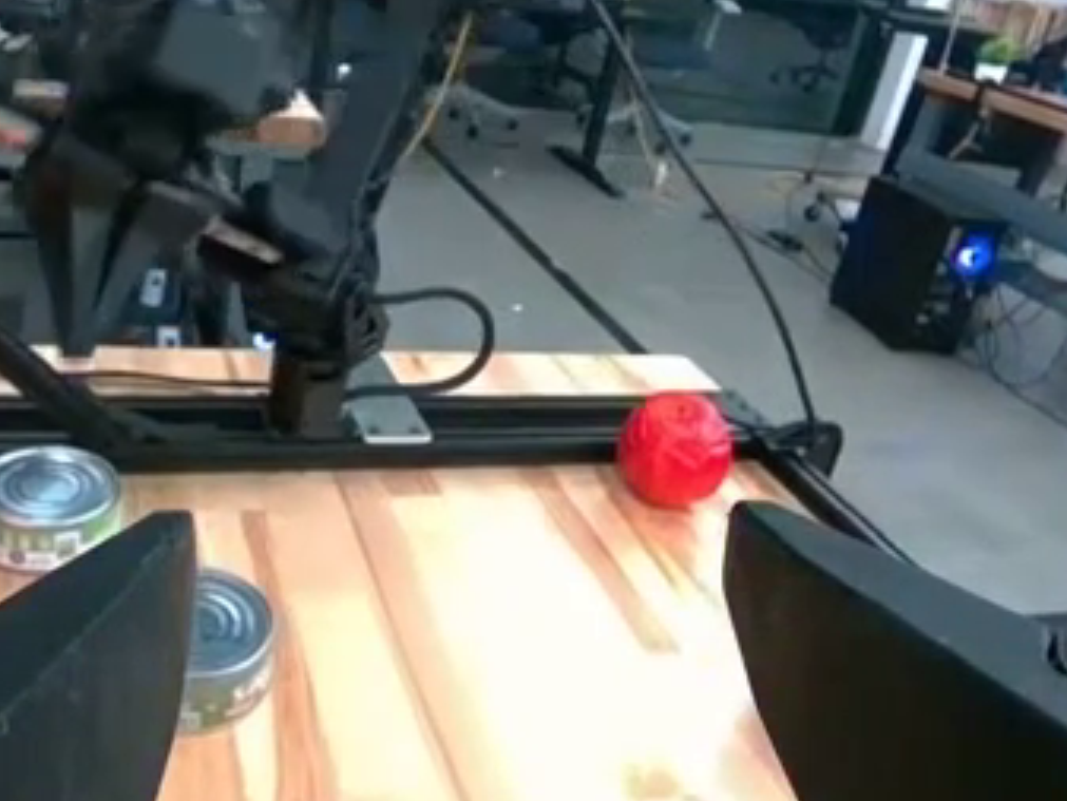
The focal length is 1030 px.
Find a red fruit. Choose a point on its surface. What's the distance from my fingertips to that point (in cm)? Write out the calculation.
Where the fingertips would meet: pixel (489, 566), depth ≈ 10.9 cm
Red fruit: pixel (669, 447), depth ≈ 71.1 cm
Ahead = object depth - fingertip depth = 71.1 - 10.9 = 60.2 cm
Right of the fingertips ≈ 18.3 cm
Down from the fingertips ≈ 2.1 cm
Straight-line distance = √(ahead² + right² + down²) = √(60.2² + 18.3² + 2.1²) = 63.0 cm
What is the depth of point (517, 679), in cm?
56.0
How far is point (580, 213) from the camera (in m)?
4.38
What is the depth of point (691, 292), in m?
3.69
